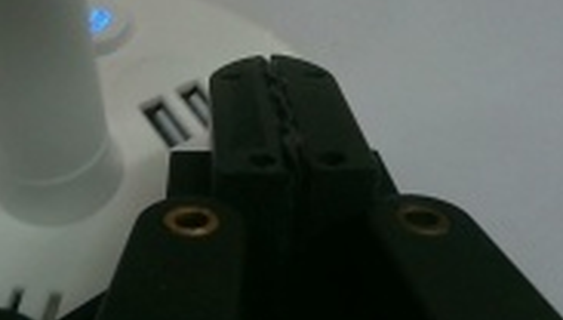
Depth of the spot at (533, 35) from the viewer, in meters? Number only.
0.204
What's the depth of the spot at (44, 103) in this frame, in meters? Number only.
0.099
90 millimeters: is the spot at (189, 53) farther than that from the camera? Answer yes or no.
Yes
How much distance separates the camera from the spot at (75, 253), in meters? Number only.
0.115
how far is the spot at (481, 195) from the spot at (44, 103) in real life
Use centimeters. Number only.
11.0
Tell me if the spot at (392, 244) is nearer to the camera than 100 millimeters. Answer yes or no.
Yes
